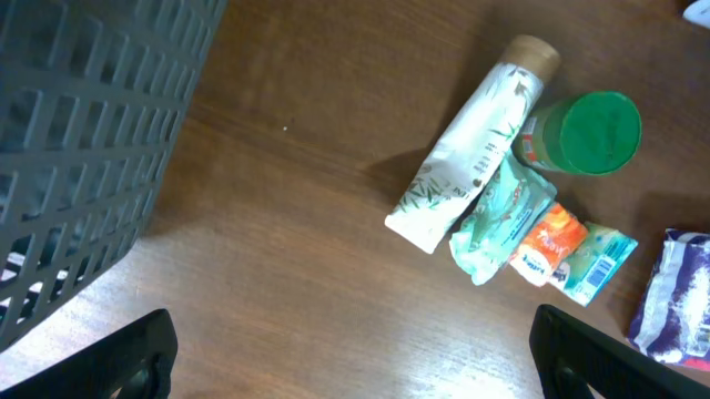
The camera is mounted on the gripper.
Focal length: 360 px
Would the grey basket @ x=102, y=57 be cut away before the middle if you cropped the photo bit by bit from its left side? yes
Which way should the gripper drift, left or right, to steer clear of the packet @ x=518, y=194? left
